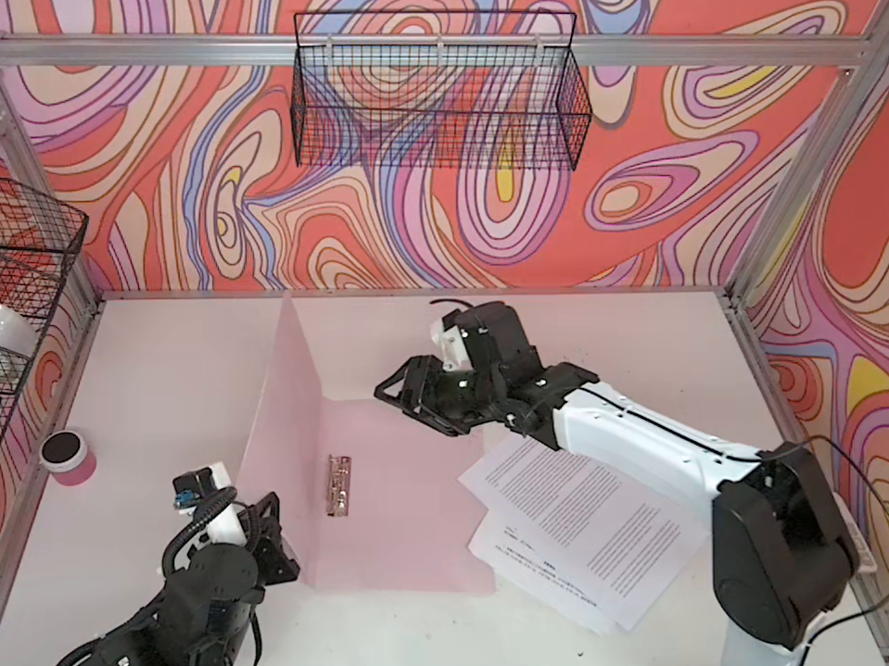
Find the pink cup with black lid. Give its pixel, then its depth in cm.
(64, 453), 95.0 cm
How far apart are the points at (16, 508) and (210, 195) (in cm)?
57.0
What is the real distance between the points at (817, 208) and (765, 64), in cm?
24.9
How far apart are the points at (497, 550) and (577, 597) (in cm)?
11.6
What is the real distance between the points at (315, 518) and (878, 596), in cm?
78.1
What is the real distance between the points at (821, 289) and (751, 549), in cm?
74.6
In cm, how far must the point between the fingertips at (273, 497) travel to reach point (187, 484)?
14.4
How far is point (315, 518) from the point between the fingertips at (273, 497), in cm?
20.1
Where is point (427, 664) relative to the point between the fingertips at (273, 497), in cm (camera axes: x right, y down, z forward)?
17.8, 21.9, 6.9
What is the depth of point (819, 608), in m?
0.501
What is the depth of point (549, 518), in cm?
95.7
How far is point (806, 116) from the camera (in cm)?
103.3
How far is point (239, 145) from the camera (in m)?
1.062
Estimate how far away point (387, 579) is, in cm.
89.1
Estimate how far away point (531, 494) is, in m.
0.977
